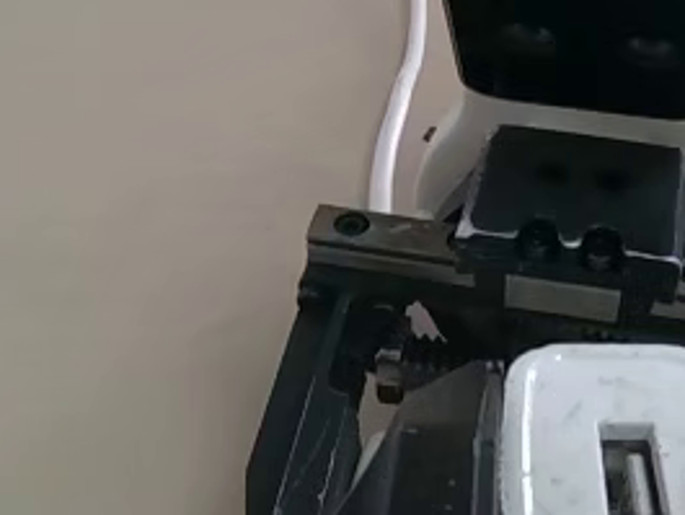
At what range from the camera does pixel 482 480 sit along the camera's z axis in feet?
0.248

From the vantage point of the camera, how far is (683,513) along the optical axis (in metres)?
0.074

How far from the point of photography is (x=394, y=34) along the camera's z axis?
41.4cm

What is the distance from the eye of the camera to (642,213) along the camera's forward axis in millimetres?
155

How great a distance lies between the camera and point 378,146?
0.325 metres

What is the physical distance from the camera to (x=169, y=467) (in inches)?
8.23

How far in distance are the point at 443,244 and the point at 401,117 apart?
6.92 inches

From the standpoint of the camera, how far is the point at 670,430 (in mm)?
83

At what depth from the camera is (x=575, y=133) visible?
16.9cm

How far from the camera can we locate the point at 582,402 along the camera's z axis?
3.43 inches

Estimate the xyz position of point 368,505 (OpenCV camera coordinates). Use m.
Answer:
(0.002, 0.018, 0.075)

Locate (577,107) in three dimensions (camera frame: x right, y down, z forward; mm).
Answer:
(38, -24, 163)

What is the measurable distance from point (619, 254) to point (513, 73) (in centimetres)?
3.3

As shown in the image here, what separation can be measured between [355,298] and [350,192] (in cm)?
13.3

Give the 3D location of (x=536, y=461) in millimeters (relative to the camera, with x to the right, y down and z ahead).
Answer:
(16, 17, 81)
